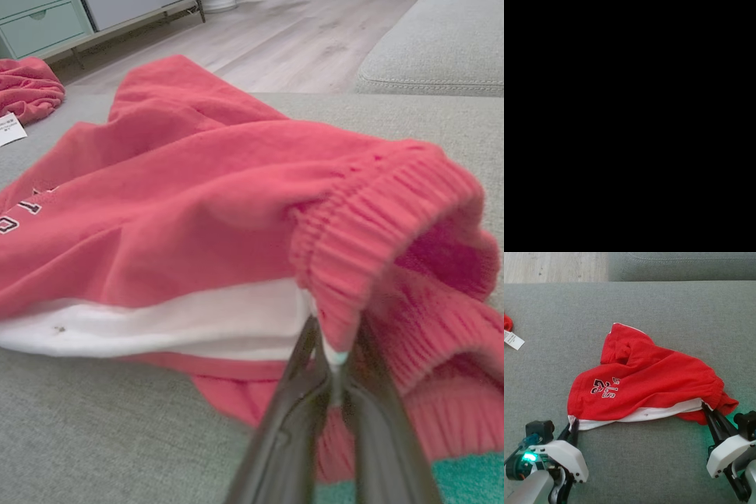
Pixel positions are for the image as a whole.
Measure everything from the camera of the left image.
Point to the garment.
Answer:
(184, 214)

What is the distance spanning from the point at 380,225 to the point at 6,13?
7.625 feet

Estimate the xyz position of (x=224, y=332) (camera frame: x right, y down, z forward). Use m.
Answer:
(-0.009, 0.026, 0.126)

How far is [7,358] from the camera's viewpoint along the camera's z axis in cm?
18.1

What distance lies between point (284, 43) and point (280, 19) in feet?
2.166

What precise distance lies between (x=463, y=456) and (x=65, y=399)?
143mm

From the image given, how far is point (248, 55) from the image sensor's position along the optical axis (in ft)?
6.625

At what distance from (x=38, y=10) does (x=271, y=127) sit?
229.8cm

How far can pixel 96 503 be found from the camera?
124 millimetres

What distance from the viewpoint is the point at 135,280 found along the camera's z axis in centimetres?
14.9

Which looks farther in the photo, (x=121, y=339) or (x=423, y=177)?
(x=121, y=339)

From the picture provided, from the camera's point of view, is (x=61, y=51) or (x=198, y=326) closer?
(x=198, y=326)

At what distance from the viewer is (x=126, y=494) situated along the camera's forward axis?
0.402 ft

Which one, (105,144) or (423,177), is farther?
(105,144)

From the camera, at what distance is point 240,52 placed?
2.090 metres

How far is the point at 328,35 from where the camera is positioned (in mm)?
2081

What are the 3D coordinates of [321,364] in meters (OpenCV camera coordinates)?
(0.014, 0.024, 0.078)

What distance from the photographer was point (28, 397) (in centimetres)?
16.2
